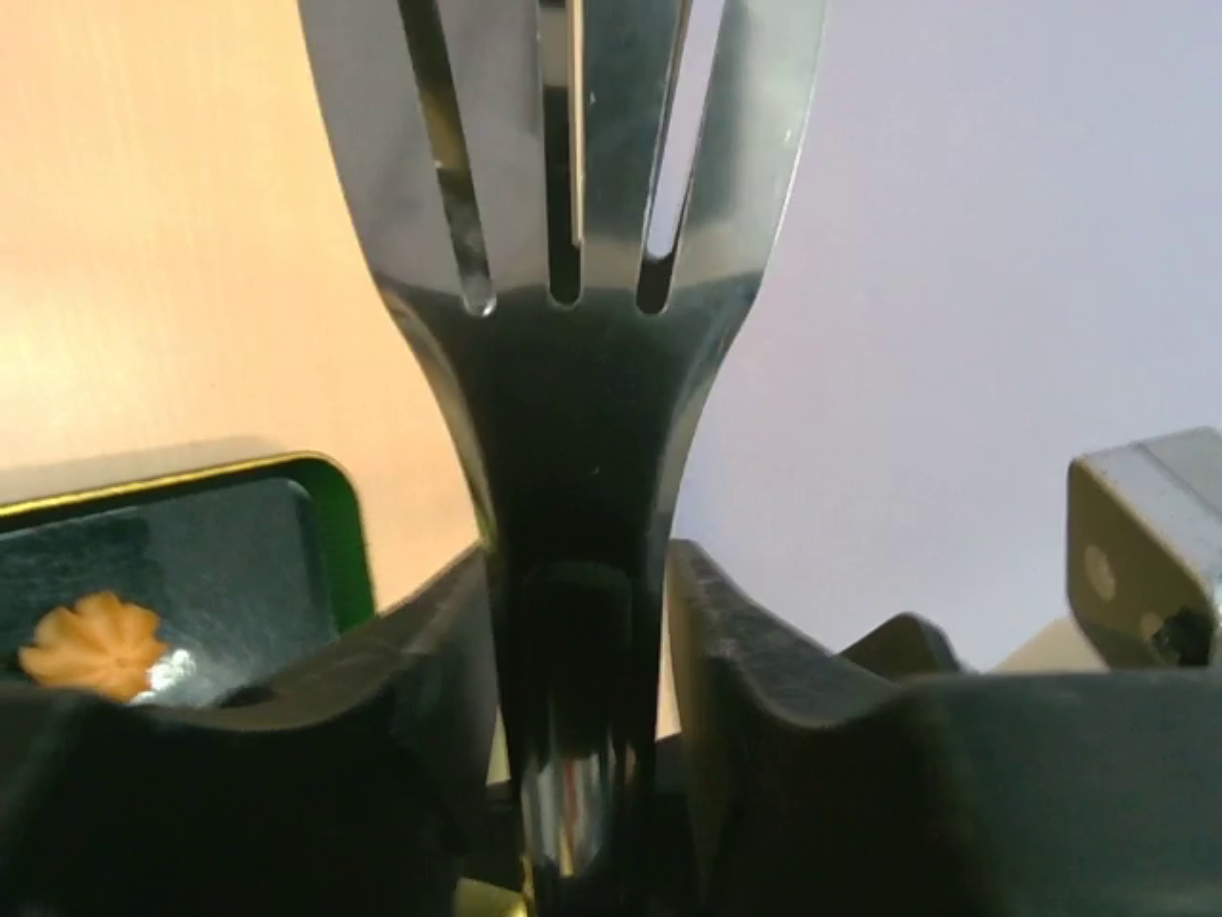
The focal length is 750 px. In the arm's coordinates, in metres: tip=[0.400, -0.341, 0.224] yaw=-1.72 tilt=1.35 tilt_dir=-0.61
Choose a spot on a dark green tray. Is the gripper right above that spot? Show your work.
Dark green tray: at (243, 553)
Where the gripper would land: (46, 571)
Offset right in the picture ~ 0.073 m
Offset up in the picture ~ 0.010 m
Picture right, in the arm's axes = (cos(yaw), sin(yaw)) = (cos(-1.72), sin(-1.72)) = (-0.149, -0.989)
Picture up, in the arm's axes = (-sin(yaw), cos(yaw)) = (0.989, -0.149)
Move = offset right * picture right + offset up * picture up = 0.073 * (-0.149, -0.989) + 0.010 * (0.989, -0.149) = (-0.001, -0.074) m
Goal = tip + move = (0.400, -0.341) + (-0.001, -0.074) = (0.399, -0.415) m
Distance to move = sqrt((-0.001)**2 + (-0.074)**2) = 0.074 m
Lined up (within 0.02 m)? 0.074 >= 0.02, so no
